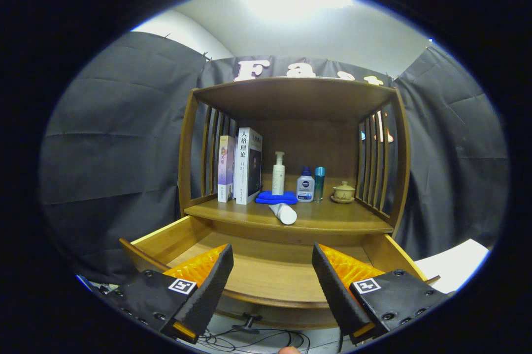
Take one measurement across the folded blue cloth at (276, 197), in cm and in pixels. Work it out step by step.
Physical span ~ 12.8 cm
Opposite edges: (256, 197), (295, 197)
Span in the image = 295 - 256 = 39 px
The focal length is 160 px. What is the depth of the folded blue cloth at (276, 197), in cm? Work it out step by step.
Distance = focal length * physical span / span in the image = 160 * 12.8 / 39 = 52.5 cm
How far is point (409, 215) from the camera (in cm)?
78.7
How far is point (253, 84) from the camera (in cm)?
33.9
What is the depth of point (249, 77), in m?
1.144
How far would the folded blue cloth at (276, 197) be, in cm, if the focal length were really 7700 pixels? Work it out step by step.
Distance = focal length * physical span / span in the image = 7700 * 12.8 / 39 = 2527.2 cm
